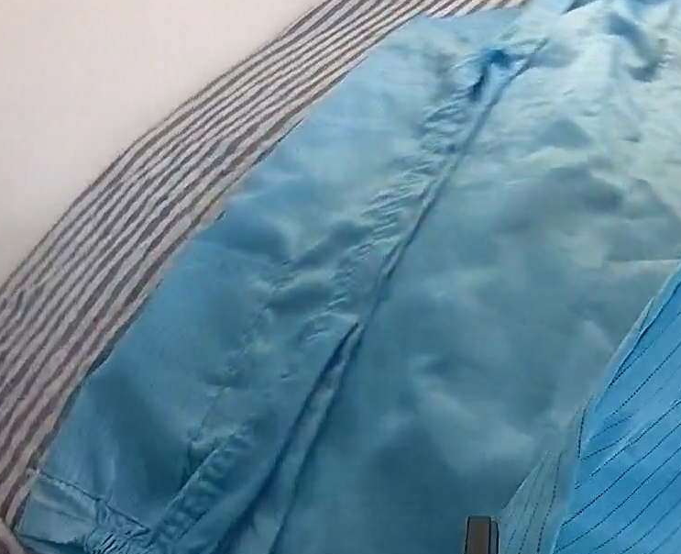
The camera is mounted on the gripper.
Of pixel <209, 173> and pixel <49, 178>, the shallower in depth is pixel <209, 173>.
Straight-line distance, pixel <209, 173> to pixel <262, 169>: nine centimetres.
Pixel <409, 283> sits thirty-one centimetres from the camera.
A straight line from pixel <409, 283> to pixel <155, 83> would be forty-nine centimetres long.
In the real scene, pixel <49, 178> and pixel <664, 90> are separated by sixty centimetres, point to point.
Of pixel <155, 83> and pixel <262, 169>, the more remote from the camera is pixel <155, 83>.
